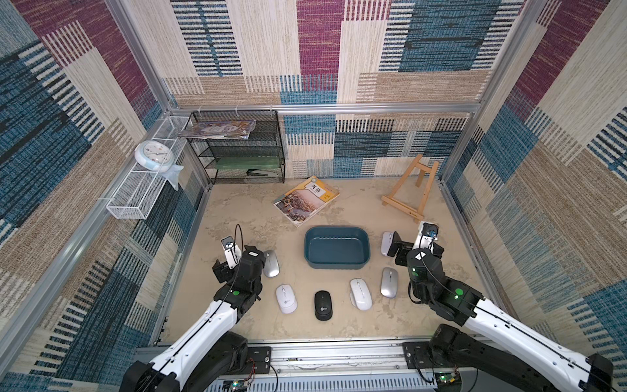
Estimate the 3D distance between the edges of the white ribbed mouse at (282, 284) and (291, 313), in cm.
10.0
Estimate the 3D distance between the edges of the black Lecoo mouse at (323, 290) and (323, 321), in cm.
9.7
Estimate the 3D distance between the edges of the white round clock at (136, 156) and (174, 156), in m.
0.099
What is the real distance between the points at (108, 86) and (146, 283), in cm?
60.3
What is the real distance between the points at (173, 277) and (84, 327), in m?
0.362
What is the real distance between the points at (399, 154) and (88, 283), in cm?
117.7
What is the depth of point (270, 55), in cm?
81.2
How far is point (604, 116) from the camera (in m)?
0.564
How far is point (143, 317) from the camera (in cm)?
80.6
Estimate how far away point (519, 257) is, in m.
0.818
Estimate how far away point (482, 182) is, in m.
0.984
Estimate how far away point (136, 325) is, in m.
0.773
